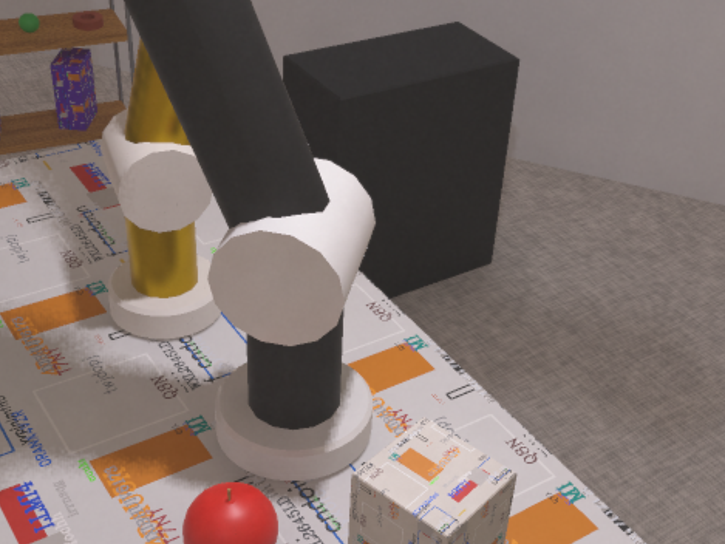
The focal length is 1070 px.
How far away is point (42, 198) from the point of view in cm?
121.4

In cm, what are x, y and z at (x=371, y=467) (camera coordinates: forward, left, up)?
(62.8, -0.6, -11.5)

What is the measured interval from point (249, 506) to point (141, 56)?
1.255ft

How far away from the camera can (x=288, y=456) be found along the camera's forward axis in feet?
2.81

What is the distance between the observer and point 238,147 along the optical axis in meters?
0.74

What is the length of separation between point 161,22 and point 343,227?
19.5 centimetres

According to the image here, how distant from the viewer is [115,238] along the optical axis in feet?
3.79

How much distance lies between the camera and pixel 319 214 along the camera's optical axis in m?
0.78

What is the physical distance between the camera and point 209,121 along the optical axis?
72.9 centimetres

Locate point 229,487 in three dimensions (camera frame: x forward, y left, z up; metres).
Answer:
(0.787, 0.097, -0.158)

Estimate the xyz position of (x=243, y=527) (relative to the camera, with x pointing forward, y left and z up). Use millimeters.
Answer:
(763, 84, -182)

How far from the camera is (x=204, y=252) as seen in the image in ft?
3.75

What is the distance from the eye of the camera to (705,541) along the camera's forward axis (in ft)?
6.30

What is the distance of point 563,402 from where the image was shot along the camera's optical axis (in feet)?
7.28
